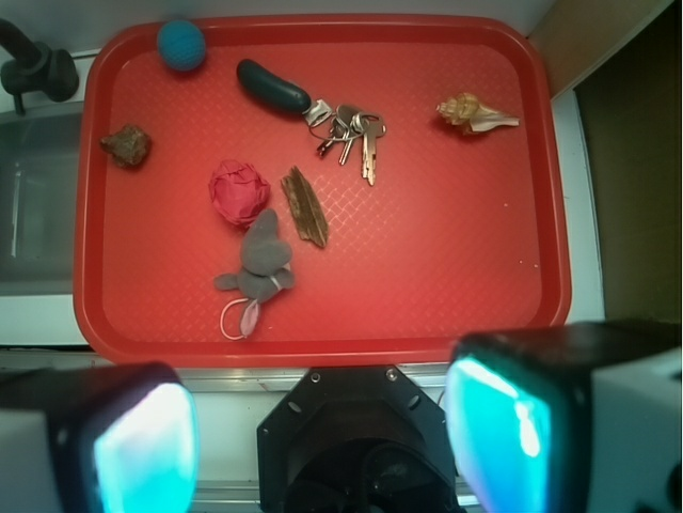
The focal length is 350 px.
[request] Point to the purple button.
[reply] no purple button in this image
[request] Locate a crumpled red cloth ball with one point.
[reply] 237,193
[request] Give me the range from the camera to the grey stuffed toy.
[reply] 27.3 centimetres
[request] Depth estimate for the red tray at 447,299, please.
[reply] 29.5 centimetres
